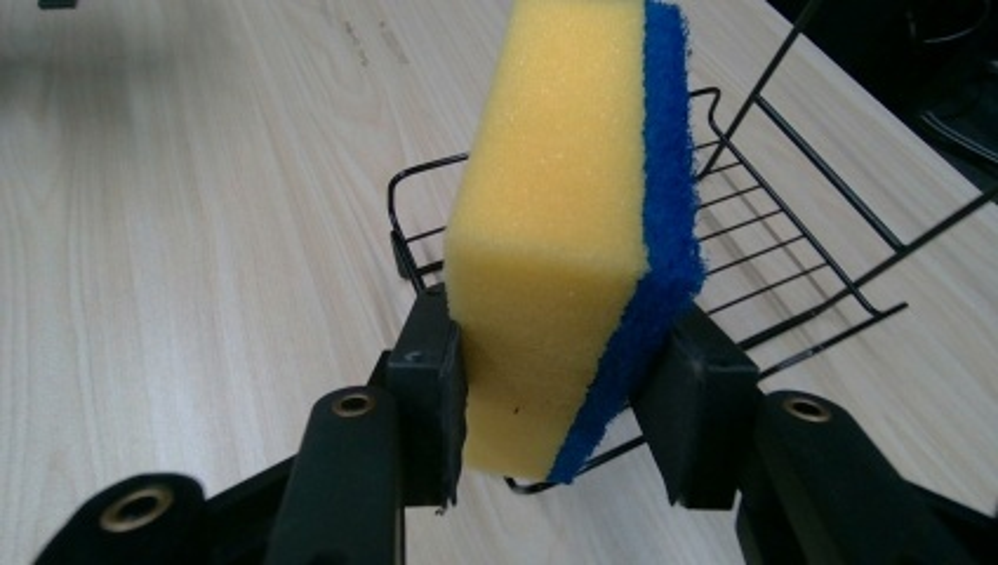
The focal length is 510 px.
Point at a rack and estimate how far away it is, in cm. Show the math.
Position in the image: (794, 248)
Opposite edges: (700, 90), (903, 306)
Size in pixels = √((903 − 700)² + (306 − 90)²) = 296 px
Actual size ≈ 19.0 cm
Distance from the camera = focal length × actual size ÷ size in pixels = 510 × 19.0 ÷ 296 = 32.7 cm
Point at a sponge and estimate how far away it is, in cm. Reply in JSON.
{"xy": [573, 267], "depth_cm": 6.3}
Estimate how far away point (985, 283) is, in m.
0.305
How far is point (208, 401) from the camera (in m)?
0.231
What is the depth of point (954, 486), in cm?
24.1
